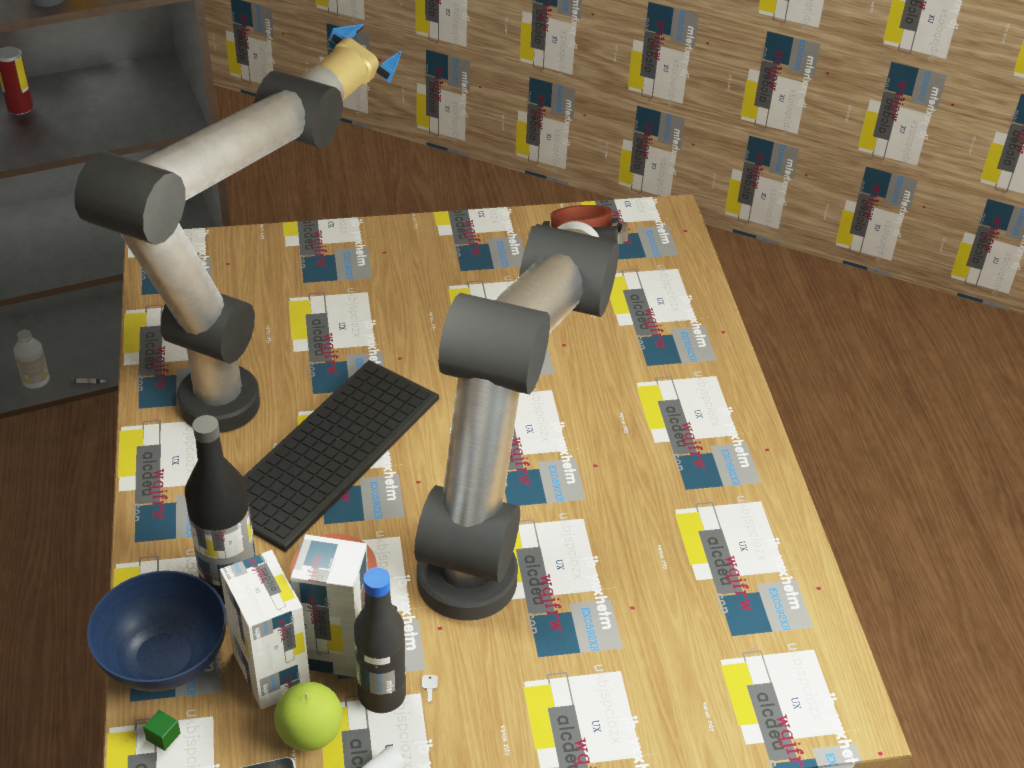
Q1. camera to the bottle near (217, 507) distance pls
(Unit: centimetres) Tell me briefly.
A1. Estimated at 185 centimetres.

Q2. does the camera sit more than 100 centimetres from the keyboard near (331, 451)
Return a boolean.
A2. True

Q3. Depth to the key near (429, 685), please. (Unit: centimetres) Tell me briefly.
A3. 190 centimetres, roughly.

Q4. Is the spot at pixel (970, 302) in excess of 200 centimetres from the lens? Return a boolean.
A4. True

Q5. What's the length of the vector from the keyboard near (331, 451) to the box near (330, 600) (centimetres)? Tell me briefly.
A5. Close to 39 centimetres.

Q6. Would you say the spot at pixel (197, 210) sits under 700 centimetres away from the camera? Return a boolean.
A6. True

